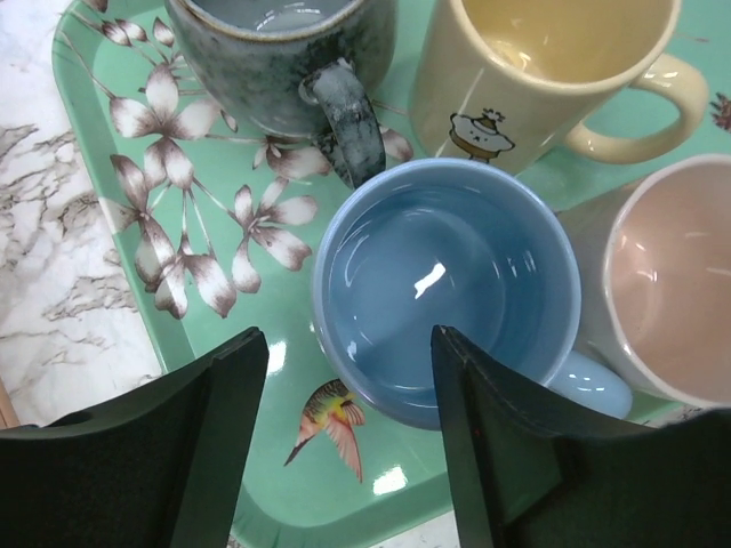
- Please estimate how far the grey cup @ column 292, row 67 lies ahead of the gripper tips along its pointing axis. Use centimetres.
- Approx. 8.1 cm.
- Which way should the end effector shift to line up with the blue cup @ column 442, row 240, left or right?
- That's right.
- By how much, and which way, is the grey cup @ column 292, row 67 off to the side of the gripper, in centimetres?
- Around 2.0 cm to the left.
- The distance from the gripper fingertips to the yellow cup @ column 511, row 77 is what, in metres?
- The fingertips are 0.100 m from the yellow cup @ column 511, row 77.
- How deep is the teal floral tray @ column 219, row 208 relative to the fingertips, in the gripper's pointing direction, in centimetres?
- That'd be 9.6 cm.
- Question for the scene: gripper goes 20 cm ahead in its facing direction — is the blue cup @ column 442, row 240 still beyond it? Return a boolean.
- False
